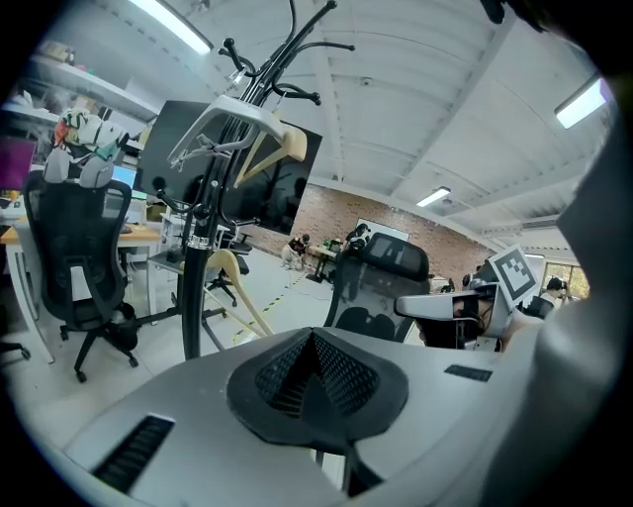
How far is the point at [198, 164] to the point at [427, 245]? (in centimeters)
482
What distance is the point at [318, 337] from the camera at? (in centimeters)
9
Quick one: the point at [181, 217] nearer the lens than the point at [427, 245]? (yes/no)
Yes.
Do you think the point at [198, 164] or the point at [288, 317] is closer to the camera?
point at [198, 164]
